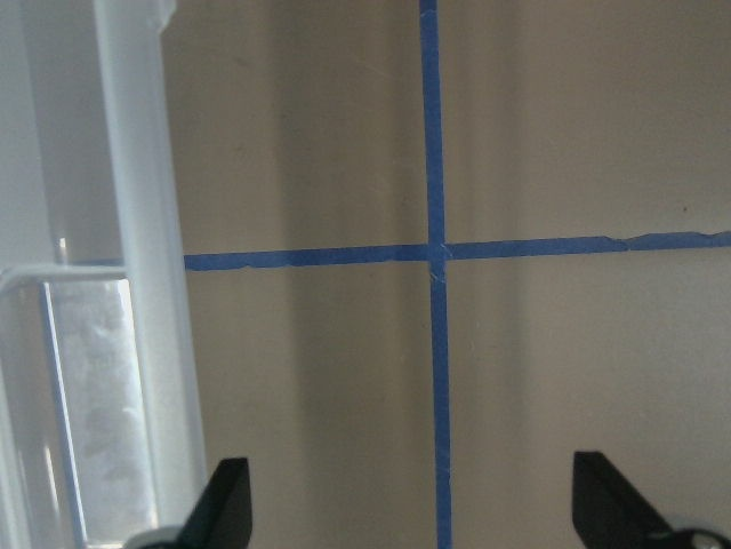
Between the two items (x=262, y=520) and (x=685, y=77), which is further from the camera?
(x=262, y=520)

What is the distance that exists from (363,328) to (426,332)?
3.9 cm

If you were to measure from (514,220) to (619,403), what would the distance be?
0.447 feet

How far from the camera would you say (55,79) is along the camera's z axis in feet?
1.00

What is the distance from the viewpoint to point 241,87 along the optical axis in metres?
0.31

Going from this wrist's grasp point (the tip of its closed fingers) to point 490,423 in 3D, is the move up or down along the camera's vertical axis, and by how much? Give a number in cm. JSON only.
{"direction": "down", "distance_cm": 3.8}

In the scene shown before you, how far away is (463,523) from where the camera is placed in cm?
35.0

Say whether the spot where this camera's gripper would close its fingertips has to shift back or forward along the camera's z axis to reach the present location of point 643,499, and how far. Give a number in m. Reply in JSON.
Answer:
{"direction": "back", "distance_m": 0.042}

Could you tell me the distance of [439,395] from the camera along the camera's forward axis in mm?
336

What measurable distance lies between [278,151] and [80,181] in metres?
0.12

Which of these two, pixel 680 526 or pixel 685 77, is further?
pixel 680 526

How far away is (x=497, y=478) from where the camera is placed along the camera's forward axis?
34.5 cm

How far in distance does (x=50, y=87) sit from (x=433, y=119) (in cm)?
22.3

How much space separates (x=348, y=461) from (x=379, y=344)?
0.08m

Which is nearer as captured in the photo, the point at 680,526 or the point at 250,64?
the point at 250,64

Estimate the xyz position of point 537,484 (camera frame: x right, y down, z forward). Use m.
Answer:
(0.110, 0.137, 0.346)

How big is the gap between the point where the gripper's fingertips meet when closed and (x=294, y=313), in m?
0.18

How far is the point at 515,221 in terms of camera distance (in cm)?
32.0

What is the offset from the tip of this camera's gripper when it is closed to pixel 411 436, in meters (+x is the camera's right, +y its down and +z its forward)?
(0.016, 0.046, 0.180)

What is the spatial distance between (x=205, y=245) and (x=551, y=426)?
24.5cm

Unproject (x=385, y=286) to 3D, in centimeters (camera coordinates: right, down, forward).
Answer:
(1.1, 0.7, 32.6)

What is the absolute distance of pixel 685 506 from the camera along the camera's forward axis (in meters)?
0.35

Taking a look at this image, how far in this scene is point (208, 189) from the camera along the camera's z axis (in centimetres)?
31.7

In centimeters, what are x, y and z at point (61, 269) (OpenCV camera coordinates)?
(-18.7, -0.3, 32.3)

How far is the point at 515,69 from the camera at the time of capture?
30.7cm
